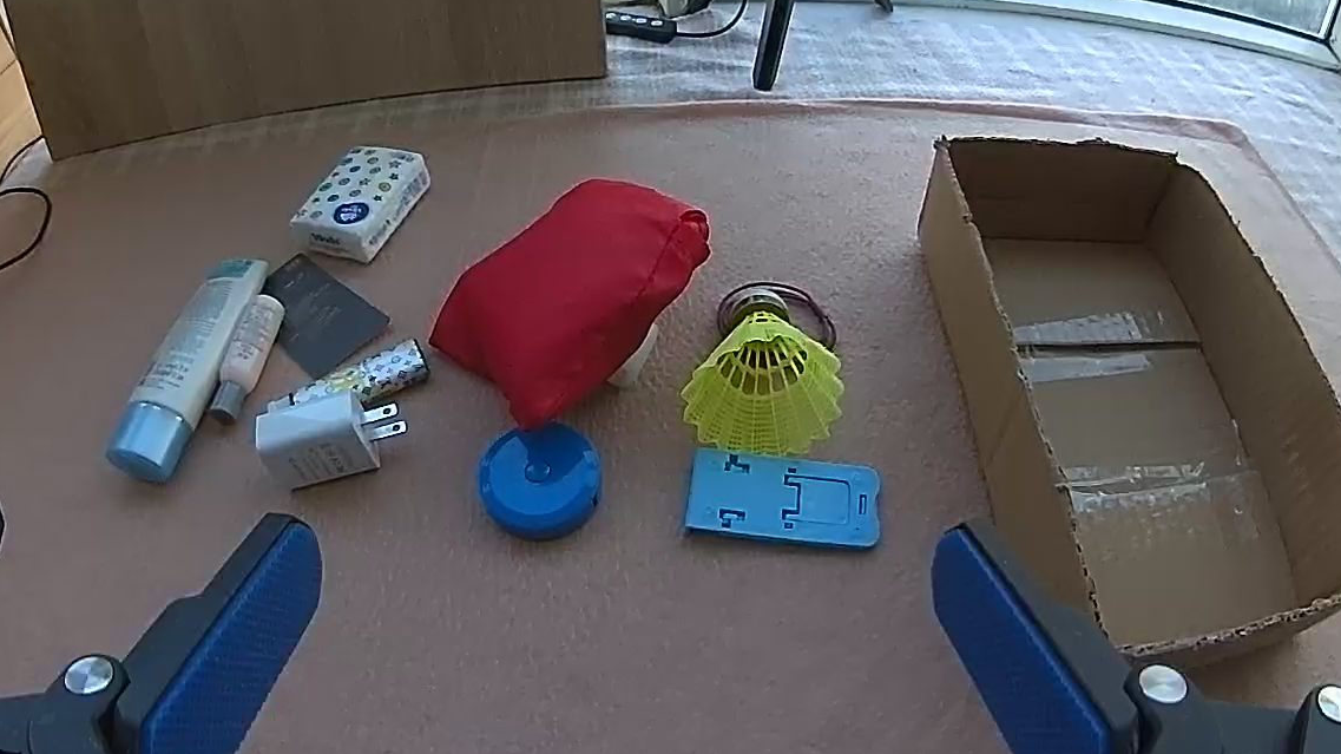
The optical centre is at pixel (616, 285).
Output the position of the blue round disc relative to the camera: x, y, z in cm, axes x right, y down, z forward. (-3.5, 6.8, 28.7)
